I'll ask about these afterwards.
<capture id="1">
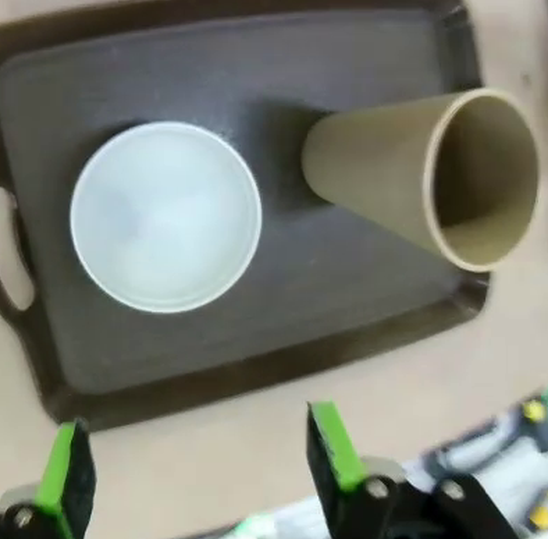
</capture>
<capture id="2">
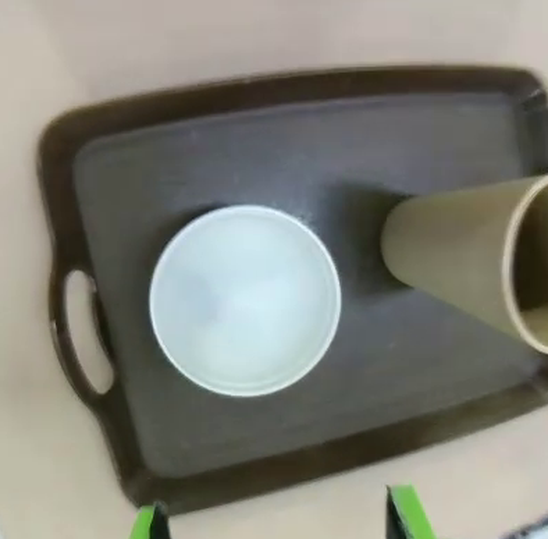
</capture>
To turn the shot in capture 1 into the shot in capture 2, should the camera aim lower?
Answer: No.
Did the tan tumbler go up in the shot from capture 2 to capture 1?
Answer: Yes.
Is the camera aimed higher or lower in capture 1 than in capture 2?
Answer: Lower.
